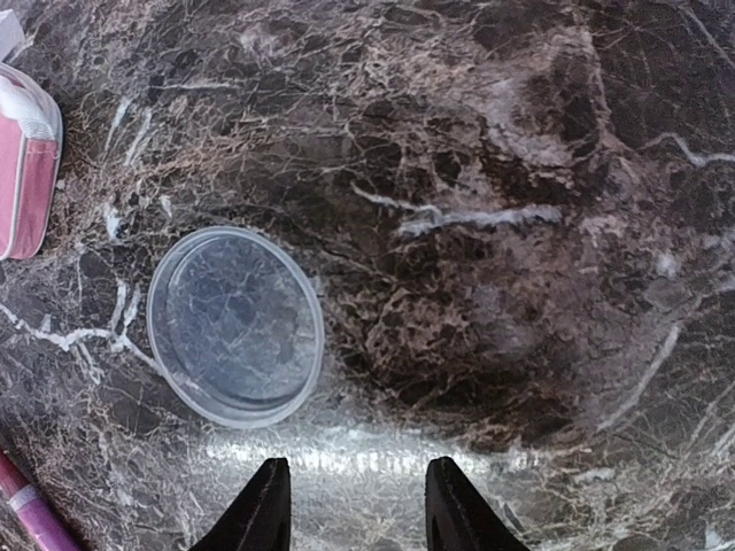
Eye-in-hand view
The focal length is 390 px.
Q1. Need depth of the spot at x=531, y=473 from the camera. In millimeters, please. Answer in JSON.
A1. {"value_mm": 109}

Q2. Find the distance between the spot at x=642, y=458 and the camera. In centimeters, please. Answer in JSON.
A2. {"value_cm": 10.0}

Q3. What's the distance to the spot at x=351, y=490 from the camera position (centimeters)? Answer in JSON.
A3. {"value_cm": 12.4}

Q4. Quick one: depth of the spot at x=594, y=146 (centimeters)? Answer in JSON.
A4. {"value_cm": 9.6}

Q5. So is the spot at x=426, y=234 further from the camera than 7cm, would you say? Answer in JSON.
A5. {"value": true}

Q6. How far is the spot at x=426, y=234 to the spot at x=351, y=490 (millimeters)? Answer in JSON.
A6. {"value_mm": 91}

